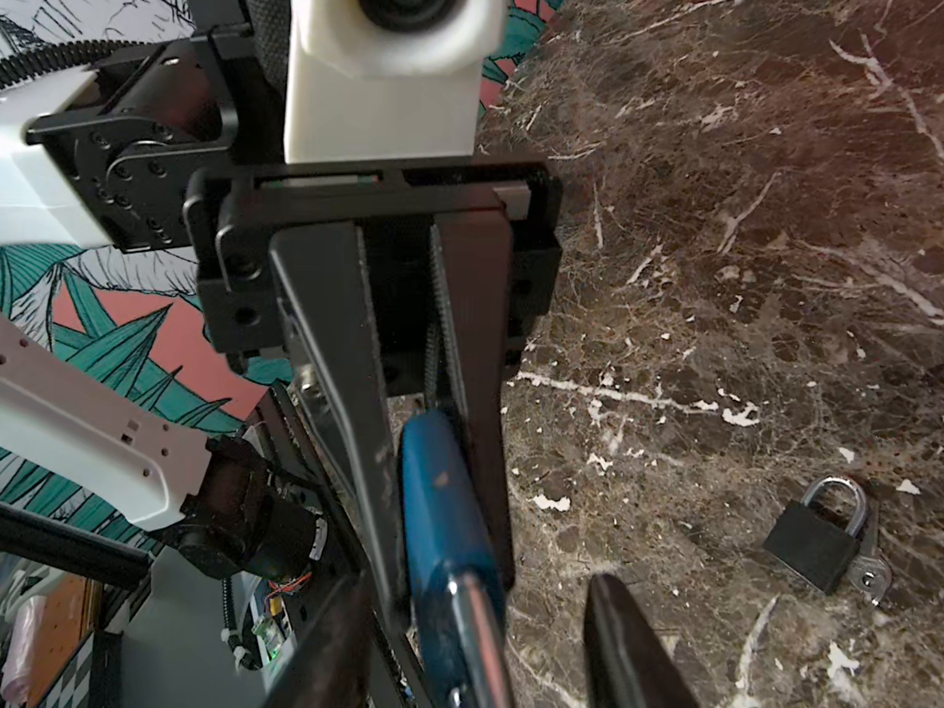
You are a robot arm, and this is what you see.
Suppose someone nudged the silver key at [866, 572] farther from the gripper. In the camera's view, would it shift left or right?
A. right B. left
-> A.
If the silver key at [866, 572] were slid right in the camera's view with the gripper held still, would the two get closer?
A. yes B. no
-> B.
